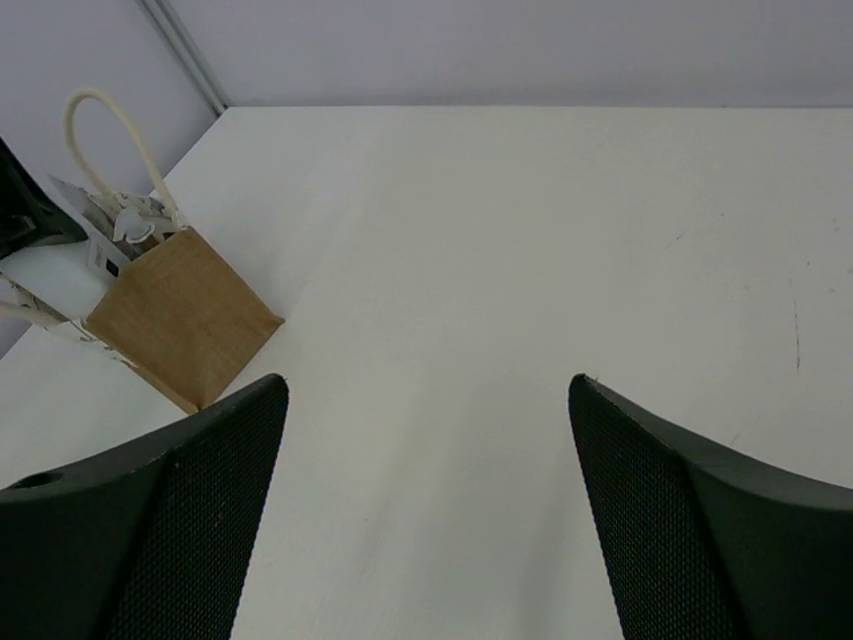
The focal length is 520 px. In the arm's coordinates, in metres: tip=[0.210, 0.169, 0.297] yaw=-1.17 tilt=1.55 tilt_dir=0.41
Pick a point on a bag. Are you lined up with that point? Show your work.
Bag: pixel (184, 323)
Where the gripper would land if lowered straight down: (547, 583)
Offset right in the picture ≈ -0.306 m
Offset up in the picture ≈ 0.229 m
Picture right, in the arm's axes = (cos(yaw), sin(yaw)) = (cos(-1.17), sin(-1.17)) = (0.390, -0.921)
Picture up, in the arm's axes = (-sin(yaw), cos(yaw)) = (0.921, 0.390)
Move = offset right * picture right + offset up * picture up = -0.306 * (0.390, -0.921) + 0.229 * (0.921, 0.390) = (0.092, 0.371) m
Goal = tip + move = (0.210, 0.169) + (0.092, 0.371) = (0.302, 0.540) m
Length of the move = sqrt(0.092^2 + 0.371^2) = 0.382 m
Lined up (within 0.02 m)? 0.382 >= 0.02, so no
